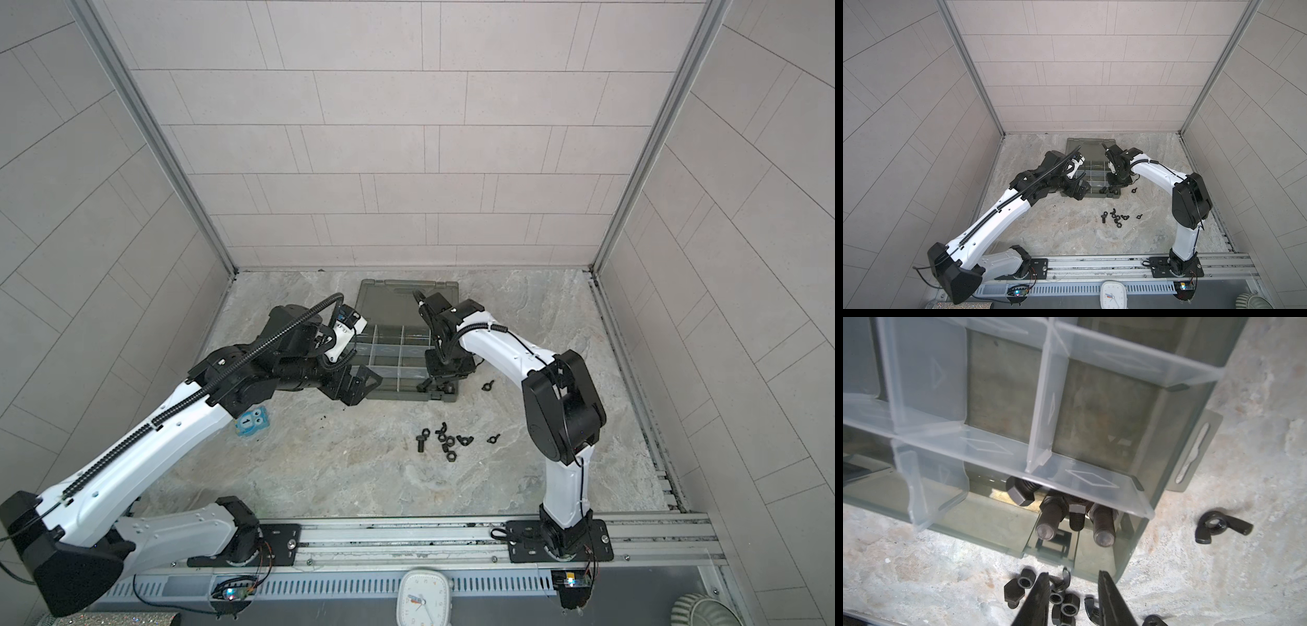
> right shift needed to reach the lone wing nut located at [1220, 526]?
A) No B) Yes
B) Yes
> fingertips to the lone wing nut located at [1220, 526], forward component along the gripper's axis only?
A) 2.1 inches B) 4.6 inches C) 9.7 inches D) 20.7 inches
A) 2.1 inches
